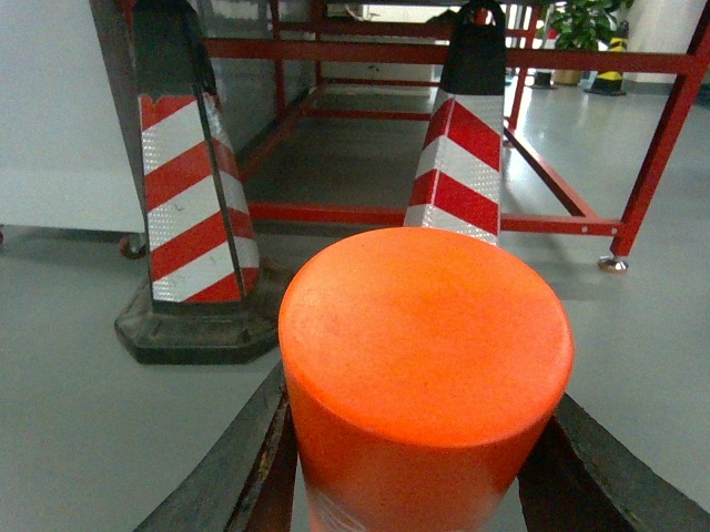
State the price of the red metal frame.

Can't tell from the photo.

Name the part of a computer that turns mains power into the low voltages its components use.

The power supply unit.

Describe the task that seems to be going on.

A gripper seems to be picking up or carrying a rounded orange object.

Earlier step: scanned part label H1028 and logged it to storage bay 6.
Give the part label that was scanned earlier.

The part label scanned earlier was H1028.

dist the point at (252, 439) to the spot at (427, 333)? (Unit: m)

0.033 meters.

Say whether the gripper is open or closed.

The gripper looks closed around an object, with its fingers on either side of it.

